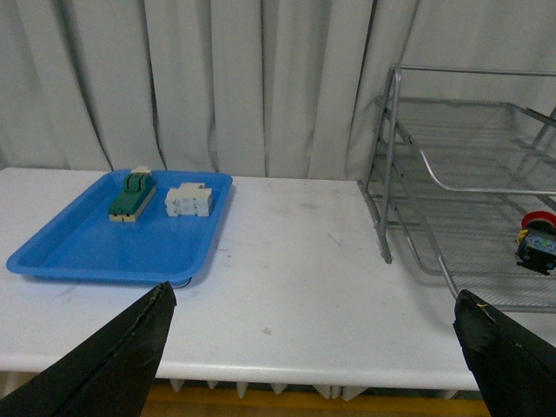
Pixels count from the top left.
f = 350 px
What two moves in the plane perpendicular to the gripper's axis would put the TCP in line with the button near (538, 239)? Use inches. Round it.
Go 11 inches right and 6 inches down.
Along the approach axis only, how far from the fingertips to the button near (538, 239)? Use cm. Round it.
Approx. 23 centimetres.
